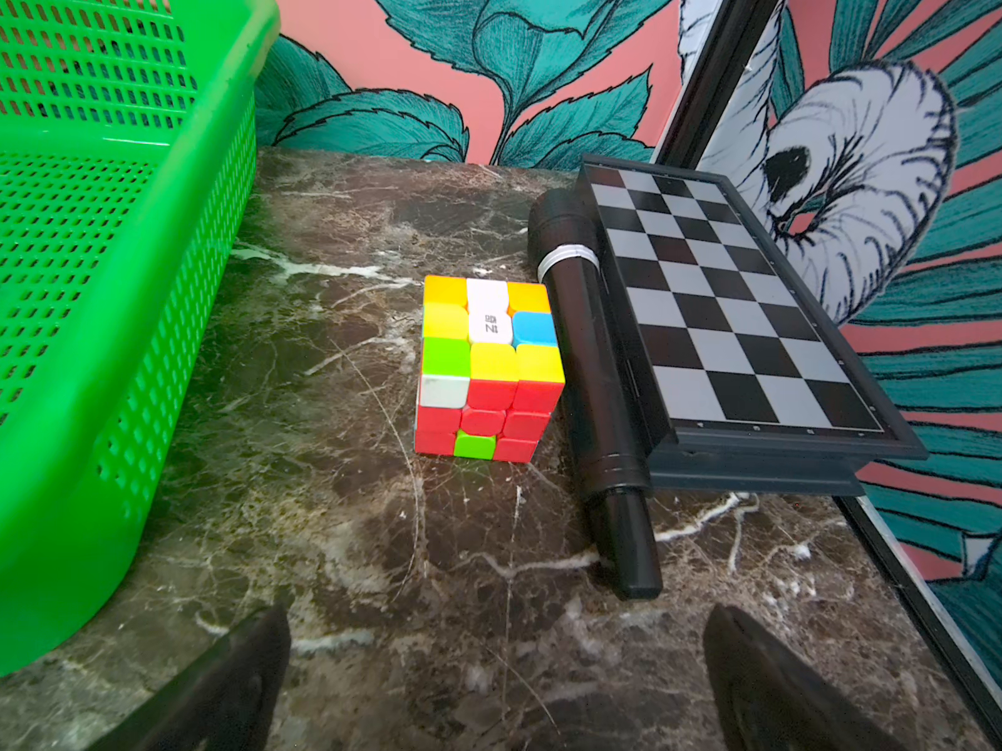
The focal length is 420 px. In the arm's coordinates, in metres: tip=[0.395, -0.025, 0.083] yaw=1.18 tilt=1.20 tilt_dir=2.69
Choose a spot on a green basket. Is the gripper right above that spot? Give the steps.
Green basket: pixel (79, 144)
Spot straight below the gripper: (466, 685)
Offset right in the picture ≈ -0.280 m
Offset up in the picture ≈ 0.275 m
Picture right, in the arm's axes = (cos(yaw), sin(yaw)) = (cos(1.18), sin(1.18)) = (0.381, 0.925)
Picture up, in the arm's axes = (-sin(yaw), cos(yaw)) = (-0.925, 0.381)
Move = offset right * picture right + offset up * picture up = -0.280 * (0.381, 0.925) + 0.275 * (-0.925, 0.381) = (-0.361, -0.154) m
Goal = tip + move = (0.395, -0.025) + (-0.361, -0.154) = (0.034, -0.179) m
Length of the move = sqrt((-0.361)^2 + (-0.154)^2) = 0.392 m
Lined up (within 0.02 m)? 0.392 >= 0.02, so no
